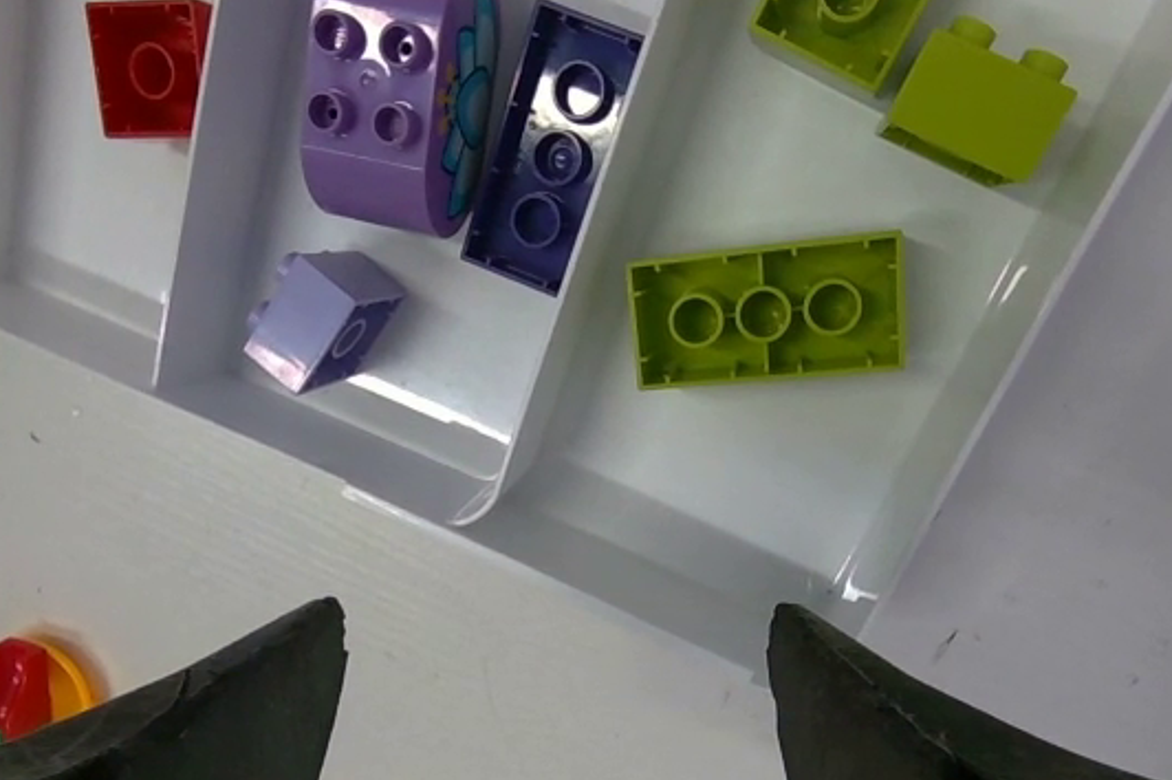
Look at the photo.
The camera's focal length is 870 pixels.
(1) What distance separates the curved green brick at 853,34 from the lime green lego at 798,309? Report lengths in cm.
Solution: Approximately 5.9 cm.
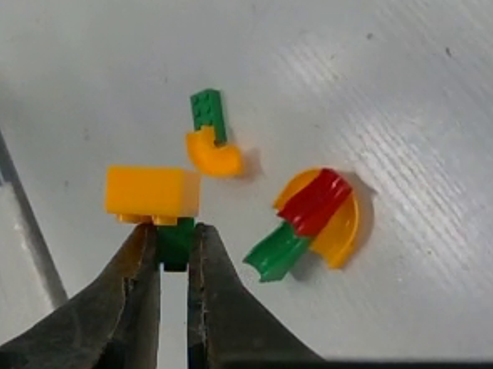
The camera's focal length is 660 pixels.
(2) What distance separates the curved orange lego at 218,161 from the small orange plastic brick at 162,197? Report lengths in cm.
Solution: Approximately 23.7 cm.
